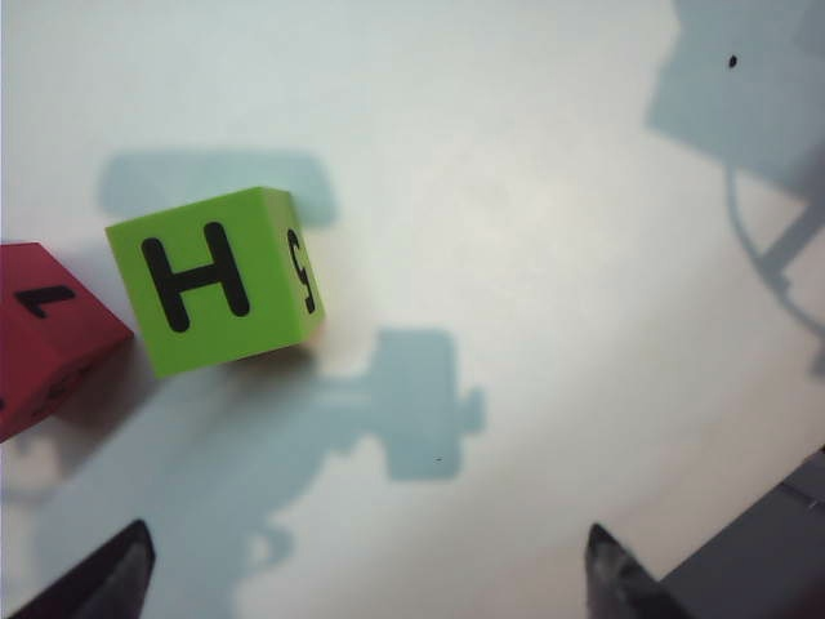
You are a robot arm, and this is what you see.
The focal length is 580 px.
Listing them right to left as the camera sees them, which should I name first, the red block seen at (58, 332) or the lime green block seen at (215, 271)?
the lime green block
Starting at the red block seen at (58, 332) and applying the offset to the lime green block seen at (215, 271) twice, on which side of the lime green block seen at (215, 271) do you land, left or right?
right
